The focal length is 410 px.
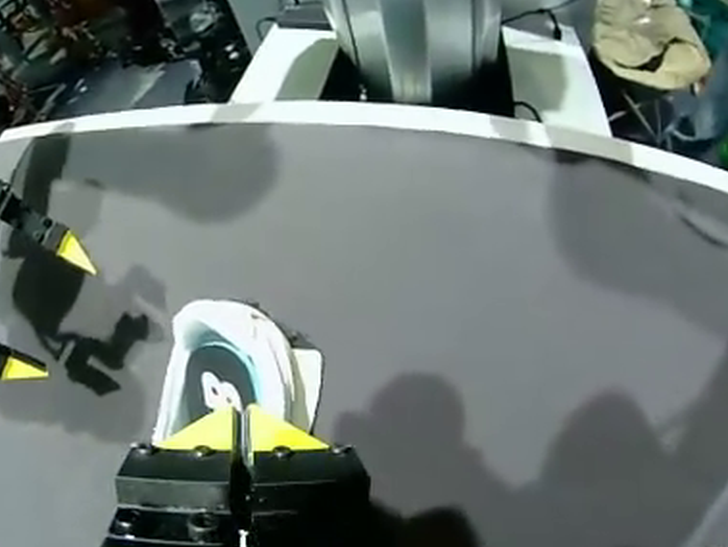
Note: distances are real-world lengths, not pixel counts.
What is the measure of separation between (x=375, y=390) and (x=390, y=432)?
0.035 metres

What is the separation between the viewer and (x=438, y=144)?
406mm

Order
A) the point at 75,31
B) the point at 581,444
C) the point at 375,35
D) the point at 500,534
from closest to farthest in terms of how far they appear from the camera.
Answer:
the point at 500,534, the point at 581,444, the point at 375,35, the point at 75,31

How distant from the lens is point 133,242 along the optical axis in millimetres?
395

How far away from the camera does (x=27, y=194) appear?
1.539 ft

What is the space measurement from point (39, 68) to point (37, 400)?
10.741 ft

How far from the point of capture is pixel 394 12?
55.0 centimetres

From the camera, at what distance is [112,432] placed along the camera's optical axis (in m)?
0.299

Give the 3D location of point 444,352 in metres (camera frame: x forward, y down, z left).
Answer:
(0.312, 0.061, -0.065)

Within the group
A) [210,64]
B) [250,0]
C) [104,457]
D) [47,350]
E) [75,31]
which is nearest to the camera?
[104,457]

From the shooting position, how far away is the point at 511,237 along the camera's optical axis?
35.0 cm

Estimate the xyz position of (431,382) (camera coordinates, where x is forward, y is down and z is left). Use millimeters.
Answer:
(302, 82, -54)

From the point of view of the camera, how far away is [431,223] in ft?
1.197

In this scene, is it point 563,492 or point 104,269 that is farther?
point 104,269

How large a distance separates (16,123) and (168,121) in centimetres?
238.8

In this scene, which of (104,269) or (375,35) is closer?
(104,269)

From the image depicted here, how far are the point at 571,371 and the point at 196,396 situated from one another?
28.1cm

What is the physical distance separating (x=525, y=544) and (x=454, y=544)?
2.23 inches

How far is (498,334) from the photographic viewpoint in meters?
0.313

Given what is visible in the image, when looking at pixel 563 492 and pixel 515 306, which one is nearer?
pixel 563 492

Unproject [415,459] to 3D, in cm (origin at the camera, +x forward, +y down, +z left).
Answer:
(27.8, 13.5, -4.4)

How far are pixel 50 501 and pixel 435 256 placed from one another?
440mm

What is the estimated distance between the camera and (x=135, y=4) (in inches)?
71.29
